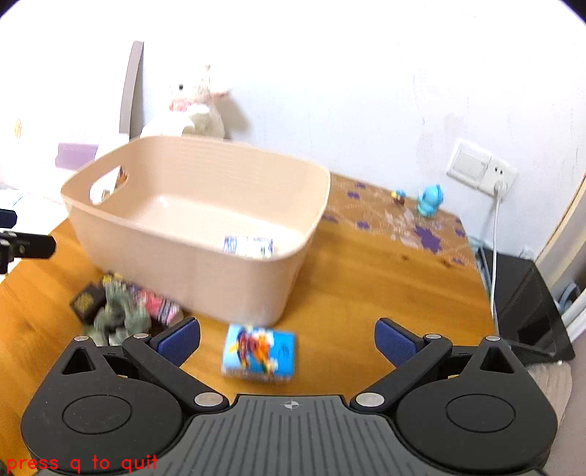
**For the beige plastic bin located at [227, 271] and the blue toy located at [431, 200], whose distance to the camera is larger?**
The blue toy.

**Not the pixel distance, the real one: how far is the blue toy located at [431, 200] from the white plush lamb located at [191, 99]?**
53.4 centimeters.

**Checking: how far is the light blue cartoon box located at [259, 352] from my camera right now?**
24.1 centimeters.

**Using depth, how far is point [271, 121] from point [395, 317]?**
48.2 centimeters.

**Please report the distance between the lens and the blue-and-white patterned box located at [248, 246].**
34.0 centimeters.

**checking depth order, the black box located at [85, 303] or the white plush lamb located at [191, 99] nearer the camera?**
The black box.

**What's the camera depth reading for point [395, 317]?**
32.7 centimeters.

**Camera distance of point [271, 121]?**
56.1 centimeters.

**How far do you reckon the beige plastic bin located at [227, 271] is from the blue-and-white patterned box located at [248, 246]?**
13.7 centimeters.

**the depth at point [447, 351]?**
7.7 centimeters.

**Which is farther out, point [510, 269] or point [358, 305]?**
Point [510, 269].

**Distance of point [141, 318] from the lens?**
22.5 centimeters.

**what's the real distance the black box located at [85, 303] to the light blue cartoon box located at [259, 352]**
19.5 centimeters.

